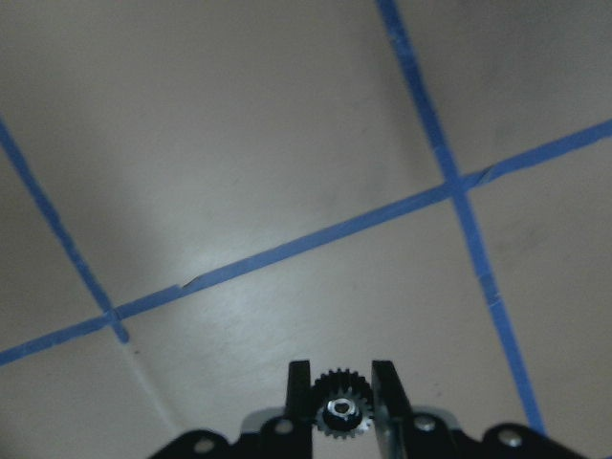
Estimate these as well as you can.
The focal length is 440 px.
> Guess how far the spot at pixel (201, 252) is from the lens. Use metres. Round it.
About 0.29 metres.
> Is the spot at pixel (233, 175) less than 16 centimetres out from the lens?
No.
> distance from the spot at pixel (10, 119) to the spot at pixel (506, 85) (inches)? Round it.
roughly 12 inches
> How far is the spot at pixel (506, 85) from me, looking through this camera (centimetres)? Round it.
Close to 25 centimetres.
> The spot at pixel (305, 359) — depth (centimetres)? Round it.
That's 31 centimetres.
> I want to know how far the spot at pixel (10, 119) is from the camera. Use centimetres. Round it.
Close to 27 centimetres.
